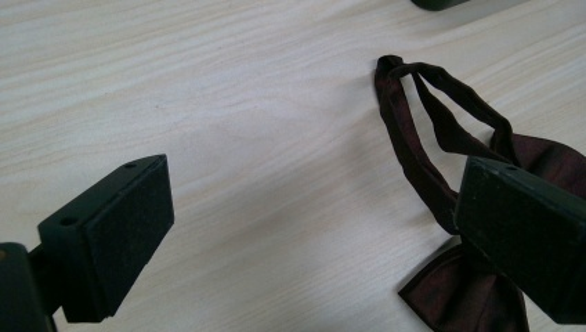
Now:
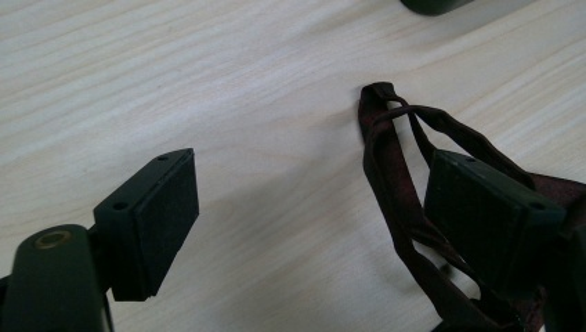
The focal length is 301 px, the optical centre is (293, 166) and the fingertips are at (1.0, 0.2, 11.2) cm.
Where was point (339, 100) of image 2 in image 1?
[359, 68]
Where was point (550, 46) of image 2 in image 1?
[525, 40]
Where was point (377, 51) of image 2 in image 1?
[390, 34]
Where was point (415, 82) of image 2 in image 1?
[419, 58]
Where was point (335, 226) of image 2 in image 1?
[352, 165]
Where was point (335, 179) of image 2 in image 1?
[355, 128]
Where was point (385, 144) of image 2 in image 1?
[395, 101]
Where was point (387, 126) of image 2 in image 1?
[397, 86]
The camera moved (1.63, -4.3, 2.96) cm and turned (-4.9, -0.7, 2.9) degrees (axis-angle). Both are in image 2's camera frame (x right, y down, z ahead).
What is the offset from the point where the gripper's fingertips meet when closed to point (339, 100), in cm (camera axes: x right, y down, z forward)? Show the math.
In image 1: (359, 68)
Lens distortion: small
Without the rotation = (359, 68) rotated by (4.9, 0.7, -2.9) degrees = (359, 35)
Shift in y = 35 − 100 = -65 px
Pixels from centre = 35 − 166 = -131 px
Depth = (focal length × move down − pixels from centre × move ahead) ÷ shift = (301 × (-4.3) − (-131) × 2.96) ÷ (-65) = (-1294.3 − (-387.76)) ÷ (-65) = -906.54 ÷ (-65) = 13.9 cm
Right of the camera = (x − centre x) × depth ÷ focal length = (339 − 293) × 13.9 ÷ 301 = 2.1 cm
Down from the camera = (y − centre y) × depth ÷ focal length = (100 − 166) × 13.9 ÷ 301 = -3.0 cm
Offset = (right, down, depth) − fingertips = (2.1, -3.0, 13.9) − (1.0, 0.2, 11.2) = (1.1, -3.2, 2.7) cm
Between the fingers? no
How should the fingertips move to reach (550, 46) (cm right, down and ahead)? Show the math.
In image 1: (525, 40)
Lens distortion: small
Without the rotation = (525, 40) rotated by (4.9, 0.7, -2.9) degrees = (533, -5)
Shift in y = -5 − 46 = -51 px
Pixels from centre = -5 − 166 = -171 px
Depth = (focal length × move down − pixels from centre × move ahead) ÷ shift = (301 × (-4.3) − (-171) × 2.96) ÷ (-51) = (-1294.3 − (-506.16)) ÷ (-51) = -788.14 ÷ (-51) = 15.5 cm
Right of the camera ≈ 13.4 cm
Down from the camera ≈ -6.2 cm
Offset = (right, down, depth) − fingertips = (13.4, -6.2, 15.5) − (1.0, 0.2, 11.2) = (12.4, -6.4, 4.3) cm
Between the fingers? no
